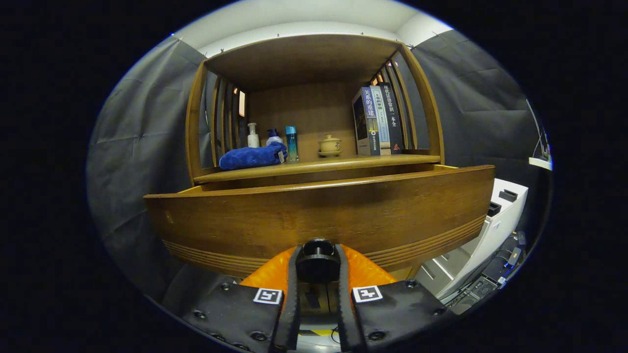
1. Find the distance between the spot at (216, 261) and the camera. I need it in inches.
5.9 inches.
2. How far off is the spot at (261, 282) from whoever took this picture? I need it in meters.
0.078 meters.
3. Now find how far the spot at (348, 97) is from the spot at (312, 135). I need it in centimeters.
24.6 centimeters.
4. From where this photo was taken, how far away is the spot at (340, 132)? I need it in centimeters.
60.3 centimeters.
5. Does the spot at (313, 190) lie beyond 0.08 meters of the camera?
Yes.
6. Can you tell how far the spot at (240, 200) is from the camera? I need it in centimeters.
13.5 centimeters.
